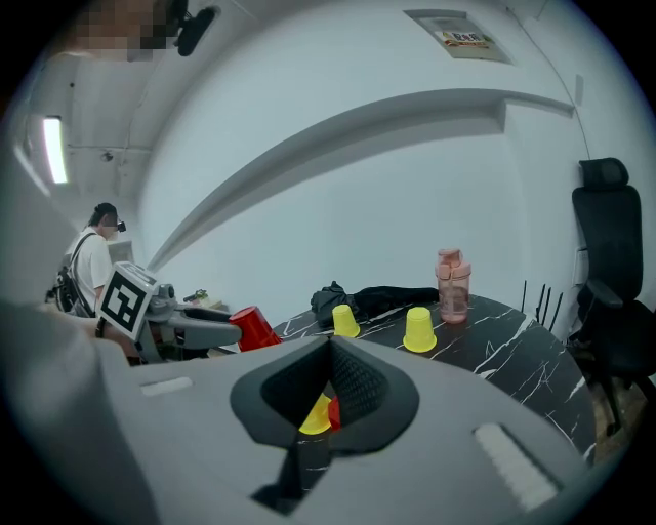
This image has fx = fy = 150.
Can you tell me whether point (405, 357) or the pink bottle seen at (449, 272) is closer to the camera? point (405, 357)
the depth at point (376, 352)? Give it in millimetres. 75 millimetres
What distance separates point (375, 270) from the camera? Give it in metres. 0.731 metres
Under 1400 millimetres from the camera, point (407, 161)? yes
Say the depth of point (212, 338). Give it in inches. 6.1 inches
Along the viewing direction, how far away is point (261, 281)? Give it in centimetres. 100.3 centimetres
